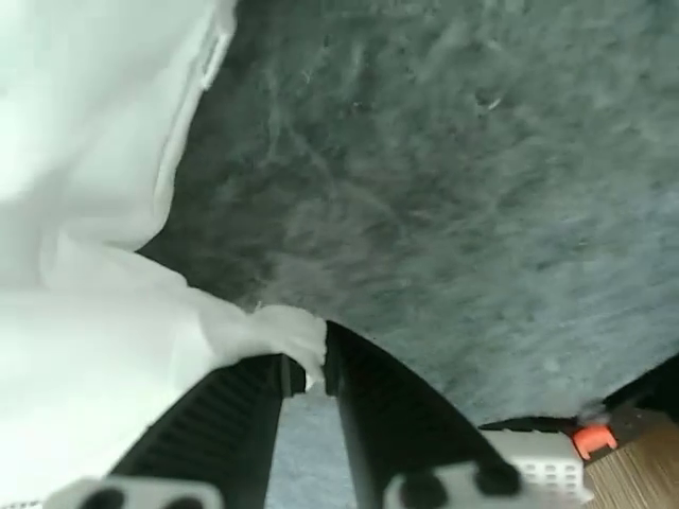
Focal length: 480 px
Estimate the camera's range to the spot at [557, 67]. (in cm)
11.3
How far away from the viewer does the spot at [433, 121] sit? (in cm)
11.9
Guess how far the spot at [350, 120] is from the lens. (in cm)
11.7
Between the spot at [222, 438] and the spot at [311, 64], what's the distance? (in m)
0.079
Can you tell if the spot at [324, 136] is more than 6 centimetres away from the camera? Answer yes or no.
Yes
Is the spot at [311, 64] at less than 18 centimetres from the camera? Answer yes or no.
Yes
